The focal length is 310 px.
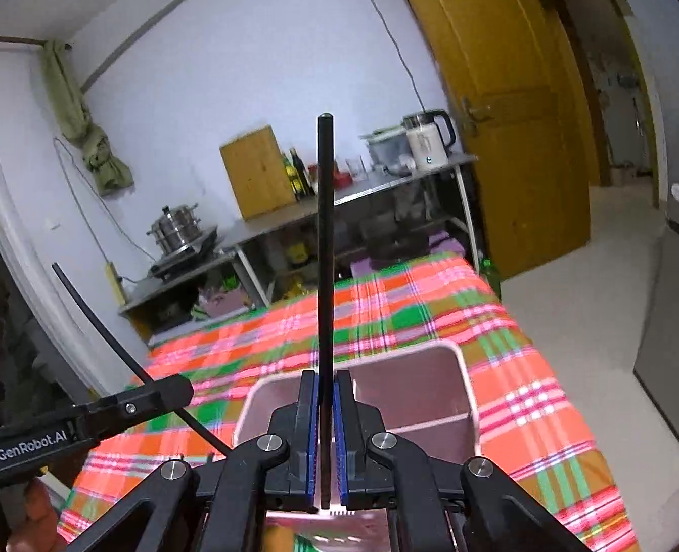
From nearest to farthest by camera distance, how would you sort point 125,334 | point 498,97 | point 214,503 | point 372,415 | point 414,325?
point 214,503
point 372,415
point 414,325
point 498,97
point 125,334

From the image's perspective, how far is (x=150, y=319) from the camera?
145.8cm

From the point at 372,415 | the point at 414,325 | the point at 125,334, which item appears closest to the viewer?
the point at 372,415

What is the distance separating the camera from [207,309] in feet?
4.437

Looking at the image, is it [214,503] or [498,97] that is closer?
[214,503]

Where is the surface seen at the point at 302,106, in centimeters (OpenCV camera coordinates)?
(-17.8, -88.8, 144.9)

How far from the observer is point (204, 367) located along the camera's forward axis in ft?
1.740

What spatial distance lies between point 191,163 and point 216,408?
1.522 m

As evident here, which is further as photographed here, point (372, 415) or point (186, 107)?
point (186, 107)

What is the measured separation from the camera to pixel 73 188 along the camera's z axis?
1.125 metres

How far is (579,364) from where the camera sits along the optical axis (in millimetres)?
931

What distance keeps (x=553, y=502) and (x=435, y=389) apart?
6.02 inches

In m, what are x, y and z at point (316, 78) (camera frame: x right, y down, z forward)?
(-0.104, -1.035, 1.393)

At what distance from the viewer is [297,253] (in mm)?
1617

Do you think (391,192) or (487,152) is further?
(391,192)

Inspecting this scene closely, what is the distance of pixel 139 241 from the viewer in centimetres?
160.8

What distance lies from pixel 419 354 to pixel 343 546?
0.567 feet

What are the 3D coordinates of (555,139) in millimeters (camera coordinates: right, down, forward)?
(1150, -745, 1247)

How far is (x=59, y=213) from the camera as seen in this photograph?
1.018 m

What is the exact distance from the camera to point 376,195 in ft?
5.187

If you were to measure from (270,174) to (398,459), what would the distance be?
1599 millimetres

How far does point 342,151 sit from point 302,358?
4.475 ft

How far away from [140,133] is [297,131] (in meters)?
0.918
